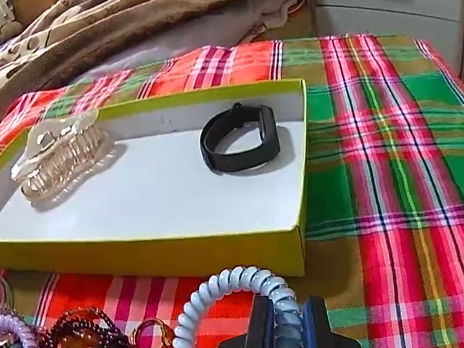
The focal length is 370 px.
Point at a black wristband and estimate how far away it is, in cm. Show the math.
Location: (238, 116)
Edges: (200, 145), (276, 128)
Apparent span = √((276 − 200)² + (145 − 128)²) = 78 px
Physical span ≈ 5.4 cm
Depth = focal length × physical span / apparent span = 370 × 5.4 / 78 = 25.6 cm
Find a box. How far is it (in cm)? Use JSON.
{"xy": [154, 214], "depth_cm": 22.1}
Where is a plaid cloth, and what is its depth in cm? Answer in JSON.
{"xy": [442, 261], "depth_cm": 17.4}
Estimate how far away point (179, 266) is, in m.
0.179
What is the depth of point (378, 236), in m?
0.189
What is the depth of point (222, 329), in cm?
16.5
